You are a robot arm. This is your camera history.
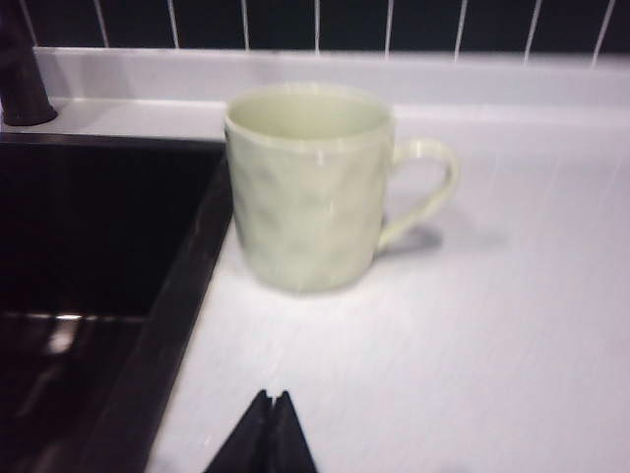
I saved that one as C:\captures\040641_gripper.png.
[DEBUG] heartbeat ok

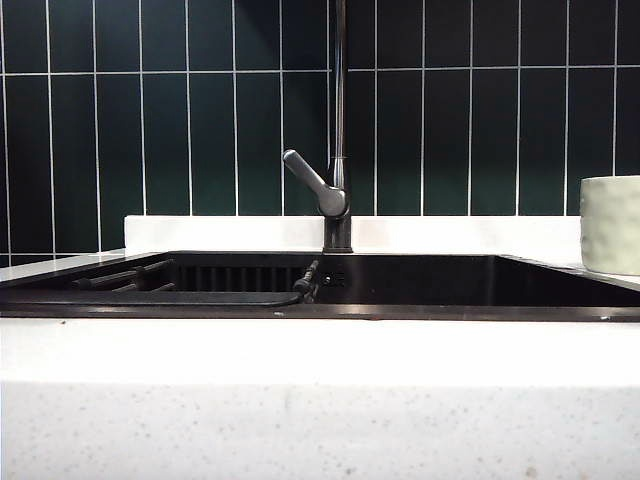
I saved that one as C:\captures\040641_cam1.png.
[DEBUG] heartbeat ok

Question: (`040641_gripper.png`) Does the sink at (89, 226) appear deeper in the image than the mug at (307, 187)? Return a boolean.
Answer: True

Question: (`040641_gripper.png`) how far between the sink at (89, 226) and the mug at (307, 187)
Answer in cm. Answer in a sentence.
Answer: The segment joining the sink at (89, 226) and the mug at (307, 187) has a length of 32.2 cm.

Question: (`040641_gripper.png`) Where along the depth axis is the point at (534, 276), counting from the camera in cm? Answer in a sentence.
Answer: Along the camera's viewing axis, the point at (534, 276) is 27.9 cm out.

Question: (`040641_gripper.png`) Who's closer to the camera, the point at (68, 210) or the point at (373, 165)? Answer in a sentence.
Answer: Out of the point at (68, 210) and the point at (373, 165), closest to the camera is the point at (373, 165).

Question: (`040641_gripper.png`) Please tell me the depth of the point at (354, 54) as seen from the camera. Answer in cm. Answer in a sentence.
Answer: As far as I can tell, the point at (354, 54) is 50.2 cm from the camera.

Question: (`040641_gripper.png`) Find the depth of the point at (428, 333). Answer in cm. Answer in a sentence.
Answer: The distance between the lens and the point at (428, 333) is 23.7 cm.

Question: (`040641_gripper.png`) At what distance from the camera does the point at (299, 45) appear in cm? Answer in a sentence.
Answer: The range from the camera to the point at (299, 45) is 49.7 cm.

